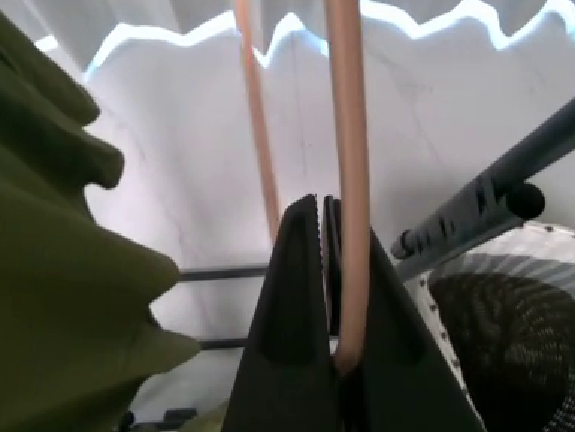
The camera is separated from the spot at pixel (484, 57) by 116.9 centimeters.
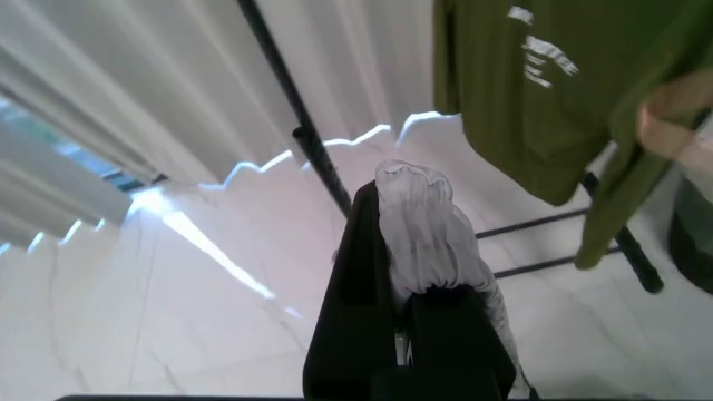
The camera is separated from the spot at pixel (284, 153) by 159.0 centimeters.
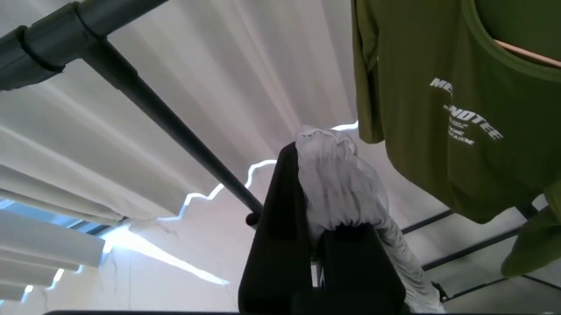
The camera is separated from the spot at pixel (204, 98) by 108.4 centimeters.
